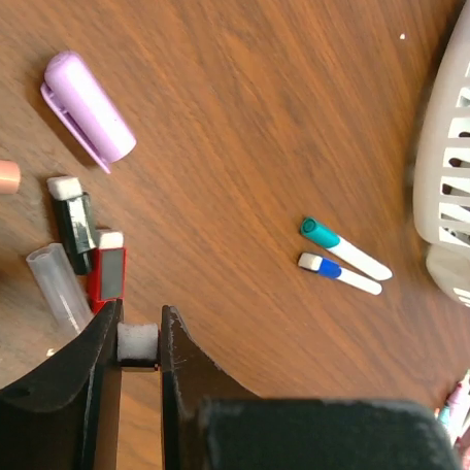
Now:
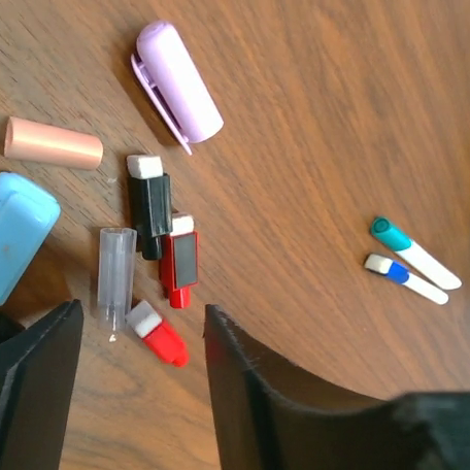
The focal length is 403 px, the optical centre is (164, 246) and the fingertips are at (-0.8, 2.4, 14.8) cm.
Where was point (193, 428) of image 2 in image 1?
[141, 432]
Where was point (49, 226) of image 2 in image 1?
out of view
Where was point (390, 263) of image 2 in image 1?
[320, 260]
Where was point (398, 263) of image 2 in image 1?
[328, 260]
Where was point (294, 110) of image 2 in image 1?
[212, 124]
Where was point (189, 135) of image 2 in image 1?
[105, 156]
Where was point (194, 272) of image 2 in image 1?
[120, 285]
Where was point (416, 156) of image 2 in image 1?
[338, 159]
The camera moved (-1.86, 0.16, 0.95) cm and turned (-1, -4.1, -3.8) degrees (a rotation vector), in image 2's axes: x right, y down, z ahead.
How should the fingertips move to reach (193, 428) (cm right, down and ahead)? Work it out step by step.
Match in image 1: (141, 432)
Lens distortion: small
Corrected for the turn = (141, 432) rotated by (1, 4.1, 3.8) degrees = (158, 422)
Parallax in x = 158 - 193 = -35 px
Pixels from centre = 158 - 164 = -6 px
Depth = (focal length × move right - pixels from centre × move ahead) / parallax = (403 × (-1.86) - (-6) × 0.95) / (-35) = (-749.58 - (-5.7)) / (-35) = -743.88 / (-35) = 21.3 cm
Right of the camera = (x - centre x) × depth / focal length = (193 - 164) × 21.3 / 403 = 1.5 cm
Down from the camera = (y - centre y) × depth / focal length = (428 - 246) × 21.3 / 403 = 9.6 cm
From the fingertips = (right, down, depth) - fingertips = (1.5, 9.6, 21.3) - (-0.8, 2.4, 14.8) = (2.3, 7.2, 6.5) cm
Would closing now pinch that exact spot? no
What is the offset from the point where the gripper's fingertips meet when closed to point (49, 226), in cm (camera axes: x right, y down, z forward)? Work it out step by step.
Match in image 1: out of view, so can't triangulate
Estimated depth ≈ 13.0 cm
Right of the camera = (x - centre x) × depth / focal length = (49 - 164) × 13.0 / 403 = -3.7 cm
Down from the camera = (y - centre y) × depth / focal length = (226 - 246) × 13.0 / 403 = -0.6 cm
From the fingertips = (right, down, depth) - fingertips = (-3.7, -0.6, 13.0) - (-0.8, 2.4, 14.8) = (-2.9, -3.0, -1.8) cm
Would closing now pinch that exact spot? no
